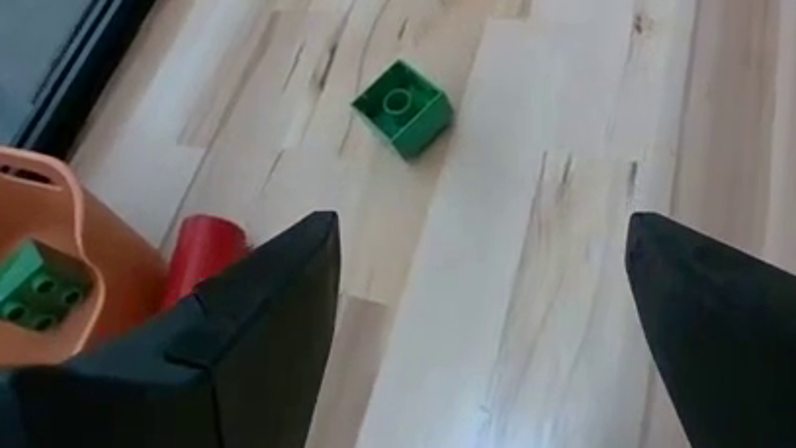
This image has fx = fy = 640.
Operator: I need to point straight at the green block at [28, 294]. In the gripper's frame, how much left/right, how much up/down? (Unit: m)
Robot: Left by 0.191 m, then down by 0.107 m.
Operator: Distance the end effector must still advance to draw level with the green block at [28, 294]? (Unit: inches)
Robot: Roughly 5.6 in.
